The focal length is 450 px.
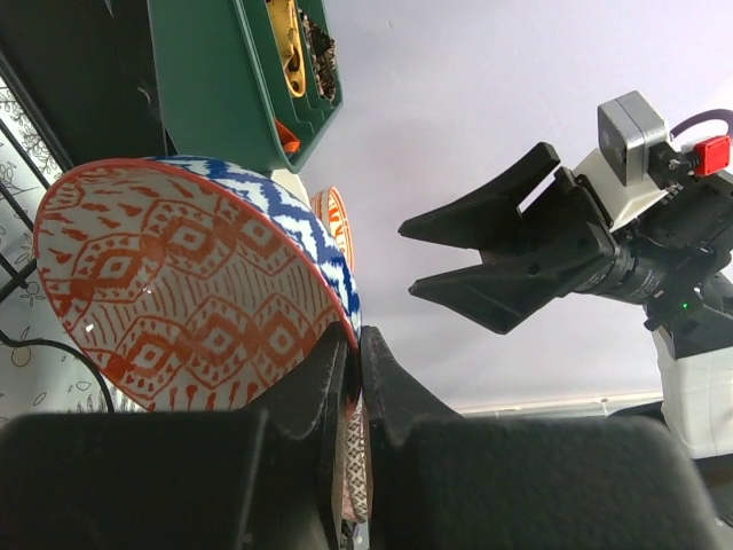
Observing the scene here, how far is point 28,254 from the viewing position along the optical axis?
0.596 ft

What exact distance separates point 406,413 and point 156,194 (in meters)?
0.11

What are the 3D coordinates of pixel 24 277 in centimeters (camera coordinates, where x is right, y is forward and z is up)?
(-13.4, 17.8, 0.1)

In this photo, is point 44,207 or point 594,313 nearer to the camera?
point 44,207

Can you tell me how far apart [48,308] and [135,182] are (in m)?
0.09

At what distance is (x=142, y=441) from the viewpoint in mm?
32

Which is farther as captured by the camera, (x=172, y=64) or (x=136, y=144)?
(x=172, y=64)

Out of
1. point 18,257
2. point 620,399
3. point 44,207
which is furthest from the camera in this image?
point 620,399

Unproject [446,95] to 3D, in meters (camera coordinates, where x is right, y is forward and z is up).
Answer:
(0.116, 0.585, 0.240)

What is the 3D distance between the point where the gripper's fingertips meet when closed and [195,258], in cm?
6.2

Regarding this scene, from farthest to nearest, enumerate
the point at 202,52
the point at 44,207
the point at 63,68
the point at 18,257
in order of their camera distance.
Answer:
1. the point at 202,52
2. the point at 18,257
3. the point at 63,68
4. the point at 44,207

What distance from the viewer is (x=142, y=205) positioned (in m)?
0.14

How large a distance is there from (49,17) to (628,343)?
91.8 centimetres

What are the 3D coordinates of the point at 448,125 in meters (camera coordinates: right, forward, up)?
(0.123, 0.607, 0.208)

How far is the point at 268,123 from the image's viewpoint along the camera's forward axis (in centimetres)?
24.8

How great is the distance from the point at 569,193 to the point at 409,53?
1.135 feet

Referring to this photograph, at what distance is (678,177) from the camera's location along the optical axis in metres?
0.26

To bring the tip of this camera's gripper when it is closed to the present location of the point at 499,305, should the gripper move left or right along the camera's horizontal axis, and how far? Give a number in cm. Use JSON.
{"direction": "right", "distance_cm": 10.2}

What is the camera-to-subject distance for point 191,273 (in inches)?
6.35

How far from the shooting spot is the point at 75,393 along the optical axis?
0.637 ft

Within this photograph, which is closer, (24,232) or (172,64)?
(24,232)

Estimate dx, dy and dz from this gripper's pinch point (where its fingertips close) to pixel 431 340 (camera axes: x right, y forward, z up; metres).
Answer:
(0.139, 0.692, -0.097)

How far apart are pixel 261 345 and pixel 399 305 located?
0.64 metres

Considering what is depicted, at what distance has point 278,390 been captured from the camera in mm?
90

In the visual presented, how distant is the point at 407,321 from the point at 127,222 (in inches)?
27.46

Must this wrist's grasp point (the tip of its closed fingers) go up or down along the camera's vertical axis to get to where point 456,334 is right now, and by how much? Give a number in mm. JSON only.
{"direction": "down", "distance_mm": 83}

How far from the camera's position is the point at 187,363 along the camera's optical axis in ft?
0.55
